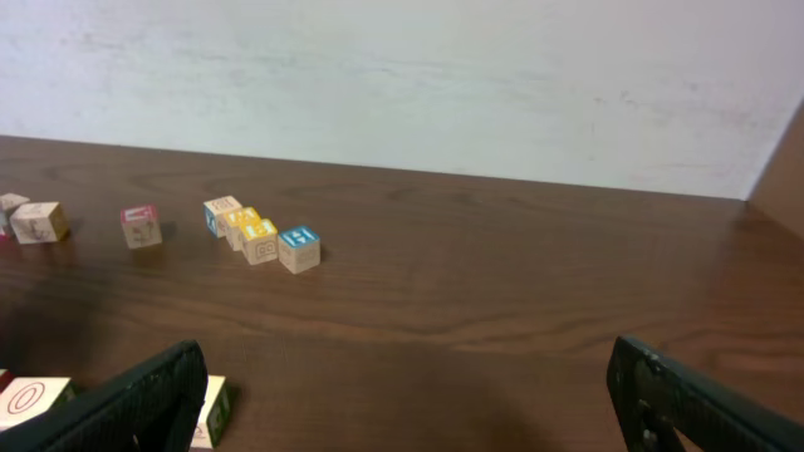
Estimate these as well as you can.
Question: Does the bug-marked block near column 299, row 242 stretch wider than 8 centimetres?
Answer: no

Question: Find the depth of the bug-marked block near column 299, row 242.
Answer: 37.7 centimetres

